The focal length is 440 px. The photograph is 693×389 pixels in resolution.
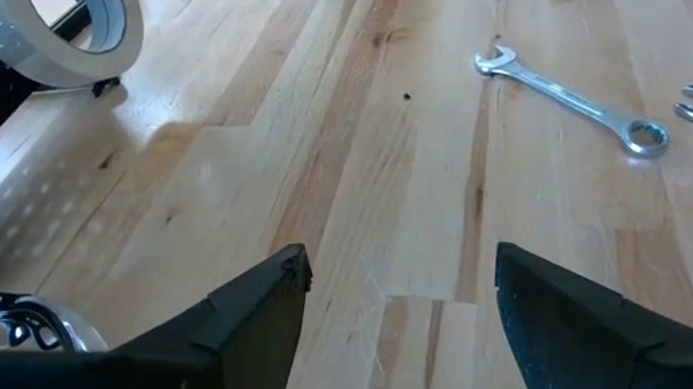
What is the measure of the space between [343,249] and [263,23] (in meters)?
0.300

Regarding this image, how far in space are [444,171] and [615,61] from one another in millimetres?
146

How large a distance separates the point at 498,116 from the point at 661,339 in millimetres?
234

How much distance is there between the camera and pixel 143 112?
1.267ft

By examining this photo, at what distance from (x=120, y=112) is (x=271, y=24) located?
16.4 centimetres

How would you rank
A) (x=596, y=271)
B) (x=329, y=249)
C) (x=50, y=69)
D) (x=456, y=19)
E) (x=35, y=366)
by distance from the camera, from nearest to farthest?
1. (x=35, y=366)
2. (x=596, y=271)
3. (x=329, y=249)
4. (x=50, y=69)
5. (x=456, y=19)

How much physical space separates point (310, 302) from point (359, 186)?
7.8 centimetres

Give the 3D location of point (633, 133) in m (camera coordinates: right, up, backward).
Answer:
(0.161, 0.034, -0.236)

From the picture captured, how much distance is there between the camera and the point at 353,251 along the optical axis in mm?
237

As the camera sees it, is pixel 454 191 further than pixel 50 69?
No

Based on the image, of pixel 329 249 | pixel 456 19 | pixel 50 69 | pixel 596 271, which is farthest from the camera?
pixel 456 19

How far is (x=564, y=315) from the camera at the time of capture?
0.242 feet

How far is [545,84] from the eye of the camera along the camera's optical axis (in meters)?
0.279

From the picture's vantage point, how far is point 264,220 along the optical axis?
0.880 feet

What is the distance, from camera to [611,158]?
23.4cm

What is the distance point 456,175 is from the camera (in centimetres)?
25.3

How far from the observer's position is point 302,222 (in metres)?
0.259

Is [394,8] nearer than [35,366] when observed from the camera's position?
No

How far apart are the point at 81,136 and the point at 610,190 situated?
15.99 inches

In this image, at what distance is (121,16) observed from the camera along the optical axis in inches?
13.73

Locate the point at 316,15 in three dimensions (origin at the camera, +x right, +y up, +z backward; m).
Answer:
(-0.029, 0.176, -0.426)

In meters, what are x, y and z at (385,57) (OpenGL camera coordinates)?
(0.032, 0.111, -0.350)

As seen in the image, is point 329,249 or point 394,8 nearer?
point 329,249
